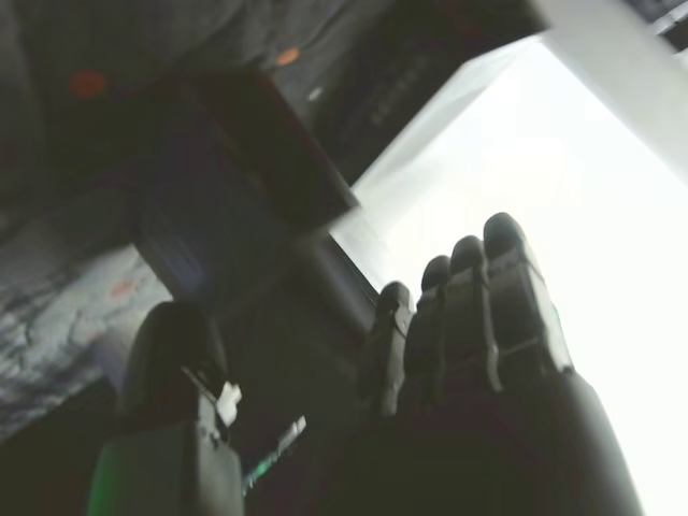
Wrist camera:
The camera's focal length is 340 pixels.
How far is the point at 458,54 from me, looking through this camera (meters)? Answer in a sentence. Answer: In this image, the depth of the point at 458,54 is roughly 0.135m.
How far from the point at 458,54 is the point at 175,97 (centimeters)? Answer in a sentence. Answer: The distance from the point at 175,97 to the point at 458,54 is 10.7cm.
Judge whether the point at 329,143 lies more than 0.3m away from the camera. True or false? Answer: False
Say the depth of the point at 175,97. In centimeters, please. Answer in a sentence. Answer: The camera sees the point at 175,97 at a depth of 9.9cm.
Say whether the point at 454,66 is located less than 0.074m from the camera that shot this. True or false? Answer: False
